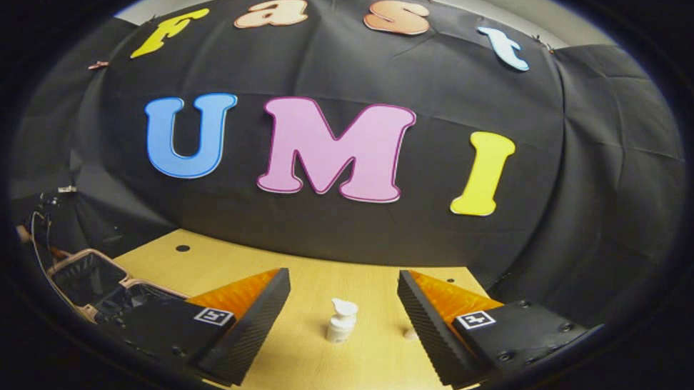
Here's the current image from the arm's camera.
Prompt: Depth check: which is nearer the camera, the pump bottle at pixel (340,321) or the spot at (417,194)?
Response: The pump bottle at pixel (340,321) is closest.

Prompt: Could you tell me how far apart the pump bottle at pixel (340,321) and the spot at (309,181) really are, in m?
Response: My estimate is 0.382 m.

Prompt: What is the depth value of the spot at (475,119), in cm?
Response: I'd estimate 47.5 cm.

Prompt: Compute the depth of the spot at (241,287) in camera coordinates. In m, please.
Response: About 0.105 m from the camera.

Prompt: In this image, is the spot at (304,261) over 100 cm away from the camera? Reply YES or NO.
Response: NO

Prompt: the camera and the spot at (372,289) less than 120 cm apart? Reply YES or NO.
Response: YES

